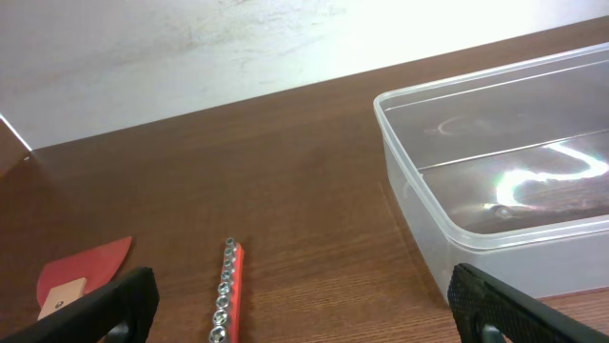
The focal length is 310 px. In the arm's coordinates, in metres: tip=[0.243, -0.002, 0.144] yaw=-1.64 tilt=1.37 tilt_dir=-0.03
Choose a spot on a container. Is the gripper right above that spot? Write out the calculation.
Container: pixel (496, 132)
Going straight down, the gripper lands: below the picture
Gap right in the picture ≈ 0.182 m
Gap up in the picture ≈ 0.228 m
Picture right, in the arm's axes = (cos(yaw), sin(yaw)) = (cos(-1.64), sin(-1.64)) = (-0.069, -0.998)
Picture up, in the arm's axes = (-sin(yaw), cos(yaw)) = (0.998, -0.069)
Move = gap right * picture right + gap up * picture up = 0.182 * (-0.069, -0.998) + 0.228 * (0.998, -0.069) = (0.215, -0.197) m
Target = tip + move = (0.243, -0.002) + (0.215, -0.197) = (0.458, -0.199) m
Distance to move = sqrt(0.215^2 + (-0.197)^2) = 0.292 m
Lined up (within 0.02 m)? 0.292 >= 0.02, so no
